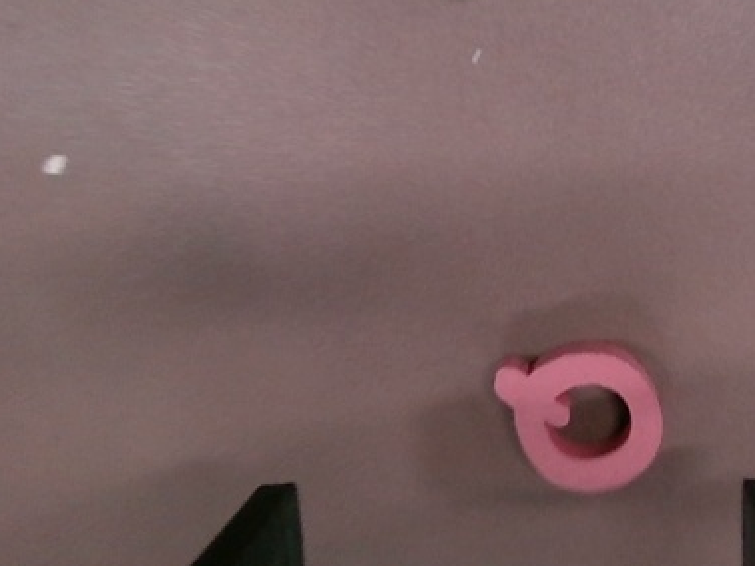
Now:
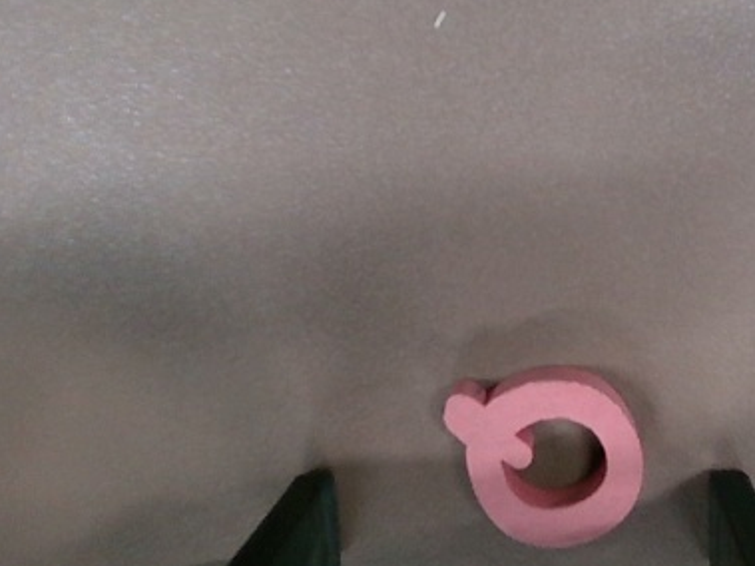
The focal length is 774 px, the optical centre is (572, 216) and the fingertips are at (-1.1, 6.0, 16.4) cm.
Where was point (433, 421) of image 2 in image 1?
[485, 390]
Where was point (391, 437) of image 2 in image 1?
[451, 404]
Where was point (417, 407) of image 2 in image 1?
[472, 379]
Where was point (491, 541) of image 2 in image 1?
[537, 487]
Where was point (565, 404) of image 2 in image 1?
[595, 372]
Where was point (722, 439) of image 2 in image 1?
[730, 399]
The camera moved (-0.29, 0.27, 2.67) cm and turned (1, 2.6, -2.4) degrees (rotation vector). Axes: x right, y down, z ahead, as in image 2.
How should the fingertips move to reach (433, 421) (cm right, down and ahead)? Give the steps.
Same point in image 1: (485, 390)
Lens distortion: small
With the camera's turn undone = (485, 390) rotated by (-1, -2.6, 2.4) degrees = (441, 401)
Shift in y = 401 - 421 = -20 px
Pixels from centre = 401 - 216 = 185 px
Depth = (focal length × move down - pixels from centre × move ahead) / shift = (774 × 0.27 - 185 × 2.67) / (-20) = (208.98 - 493.95) / (-20) = -284.97 / (-20) = 14.2 cm
Right of the camera = (x - centre x) × depth / focal length = (433 - 572) × 14.2 / 774 = -2.6 cm
Down from the camera = (y - centre y) × depth / focal length = (421 - 216) × 14.2 / 774 = 3.8 cm
From the fingertips = (right, down, depth) - fingertips = (-2.6, 3.8, 14.2) - (-1.1, 6.0, 16.4) = (-1.5, -2.2, -2.2) cm
Would the fingertips close on that exact spot? no
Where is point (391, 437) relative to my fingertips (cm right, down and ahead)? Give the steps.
Same point in image 1: (451, 404)
Lens distortion: small
With the camera's turn undone = (451, 404) rotated by (-1, -2.6, 2.4) degrees = (406, 414)
Shift in y = 414 - 437 = -23 px
Pixels from centre = 414 - 216 = 198 px
Depth = (focal length × move down - pixels from centre × move ahead) / shift = (774 × 0.27 - 198 × 2.67) / (-23) = (208.98 - 528.66) / (-23) = -319.68 / (-23) = 13.9 cm
Right of the camera = (x - centre x) × depth / focal length = (391 - 572) × 13.9 / 774 = -3.3 cm
Down from the camera = (y - centre y) × depth / focal length = (437 - 216) × 13.9 / 774 = 4.0 cm
From the fingertips = (right, down, depth) - fingertips = (-3.3, 4.0, 13.9) - (-1.1, 6.0, 16.4) = (-2.2, -2.0, -2.5) cm
Would the fingertips close on that exact spot? no
